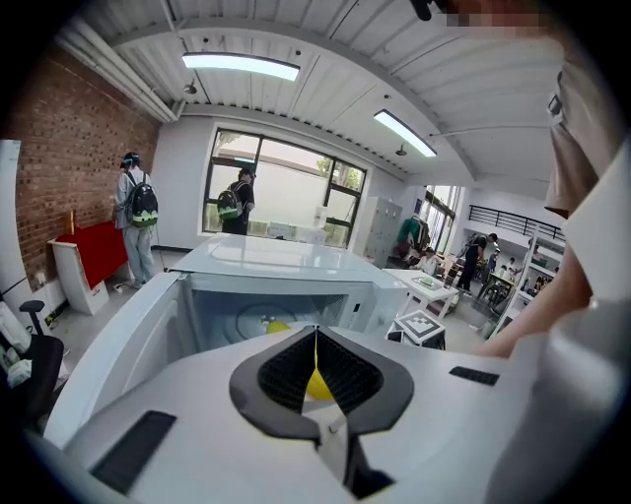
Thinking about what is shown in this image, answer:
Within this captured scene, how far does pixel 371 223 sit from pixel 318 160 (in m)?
1.905

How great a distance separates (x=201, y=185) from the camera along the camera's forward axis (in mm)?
2284

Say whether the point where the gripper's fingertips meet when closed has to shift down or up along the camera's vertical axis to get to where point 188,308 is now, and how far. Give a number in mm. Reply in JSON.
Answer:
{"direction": "down", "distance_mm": 36}

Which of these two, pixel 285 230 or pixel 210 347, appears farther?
pixel 285 230

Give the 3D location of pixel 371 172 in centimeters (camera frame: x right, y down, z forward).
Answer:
(140.1, -206.0, 334.1)

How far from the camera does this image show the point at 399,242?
13.736ft

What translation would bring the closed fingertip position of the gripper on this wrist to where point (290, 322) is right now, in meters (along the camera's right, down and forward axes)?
(-0.083, 0.152, 0.315)

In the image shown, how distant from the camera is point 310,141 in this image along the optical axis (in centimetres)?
266.0

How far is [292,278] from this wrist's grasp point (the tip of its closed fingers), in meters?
0.144

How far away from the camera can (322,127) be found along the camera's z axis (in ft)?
7.999

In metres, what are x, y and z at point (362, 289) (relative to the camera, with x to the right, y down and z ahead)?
(0.098, 0.074, 0.300)

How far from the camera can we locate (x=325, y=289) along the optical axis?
0.894 feet

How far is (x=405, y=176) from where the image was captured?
351.8 cm

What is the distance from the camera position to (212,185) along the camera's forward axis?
8.359 feet

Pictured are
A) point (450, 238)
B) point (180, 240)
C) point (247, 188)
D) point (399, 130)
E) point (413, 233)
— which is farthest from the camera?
point (450, 238)

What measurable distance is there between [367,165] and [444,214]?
14.026 feet

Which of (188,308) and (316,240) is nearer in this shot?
(188,308)

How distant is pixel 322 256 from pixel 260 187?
311.3 cm

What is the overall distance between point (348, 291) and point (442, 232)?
711.3 centimetres

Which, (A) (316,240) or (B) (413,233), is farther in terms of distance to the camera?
(B) (413,233)

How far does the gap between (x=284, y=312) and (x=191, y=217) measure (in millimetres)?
3156

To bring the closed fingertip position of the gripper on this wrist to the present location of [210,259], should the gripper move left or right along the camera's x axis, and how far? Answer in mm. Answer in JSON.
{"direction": "left", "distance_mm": 196}

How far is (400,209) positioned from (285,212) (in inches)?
113.10

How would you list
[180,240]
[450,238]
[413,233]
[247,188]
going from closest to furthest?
1. [247,188]
2. [180,240]
3. [413,233]
4. [450,238]

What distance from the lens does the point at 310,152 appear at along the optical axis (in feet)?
9.745

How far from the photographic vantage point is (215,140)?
2.209 metres

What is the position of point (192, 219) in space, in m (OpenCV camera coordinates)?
(-2.402, -0.702, 2.411)
